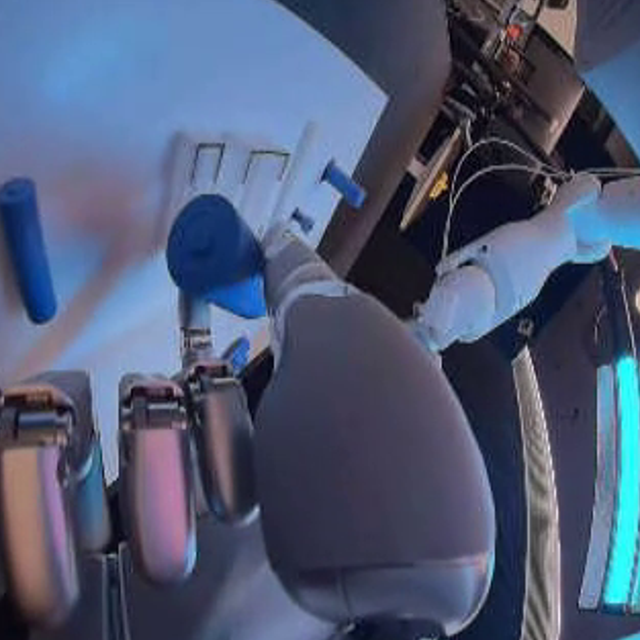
**From where the camera sits, does the spot at (x=125, y=115) lie nearer than the blue cylinder located at (x=25, y=248)? Reply YES or NO.**
NO

**From where the camera sits, does the spot at (x=93, y=250) lie nearer than the spot at (x=135, y=289)? Reply YES or NO.**
YES

**From where the camera sits, does the spot at (x=166, y=367) lie nearer than the spot at (x=395, y=115)? Reply YES or NO.**
YES

**From where the camera sits, does the spot at (x=187, y=178) lie nearer than the spot at (x=320, y=174)? Reply YES or NO.**
YES

**How far apart, point to point, are the blue cylinder located at (x=25, y=248) and the spot at (x=395, y=115), in inches?**
17.1

